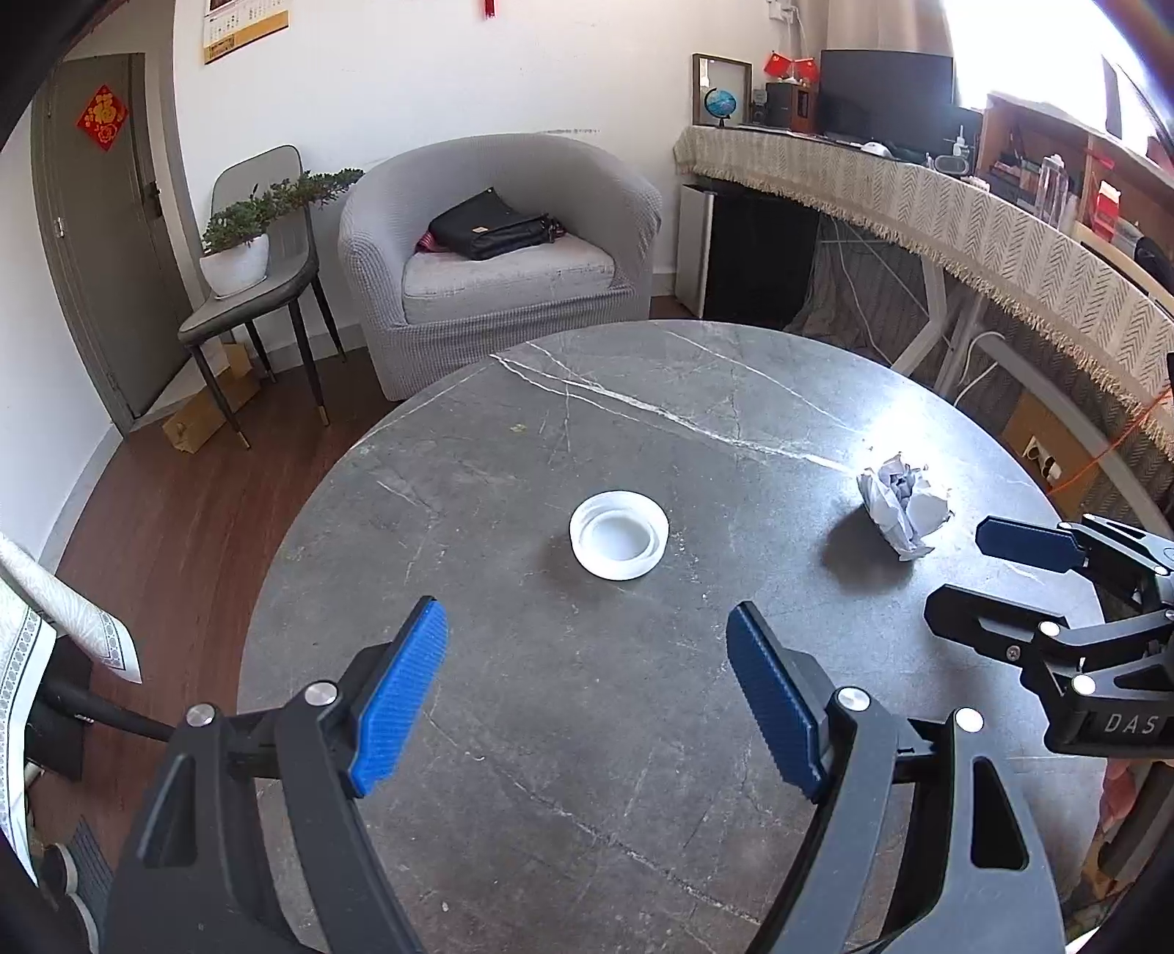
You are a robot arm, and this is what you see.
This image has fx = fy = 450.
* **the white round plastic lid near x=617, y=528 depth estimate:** 19.0 cm
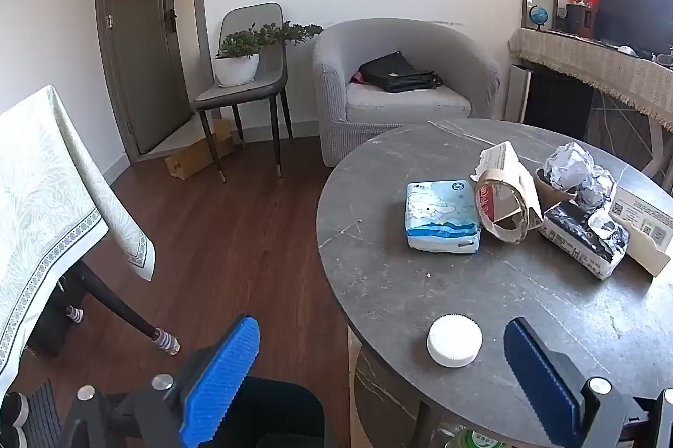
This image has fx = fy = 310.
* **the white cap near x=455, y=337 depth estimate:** 16.3 cm
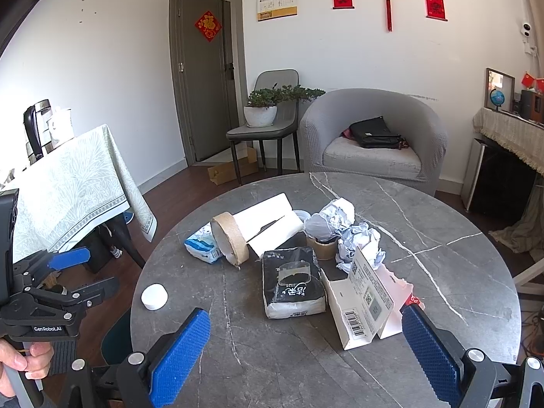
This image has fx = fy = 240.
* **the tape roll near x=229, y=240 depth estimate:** 23.5 cm
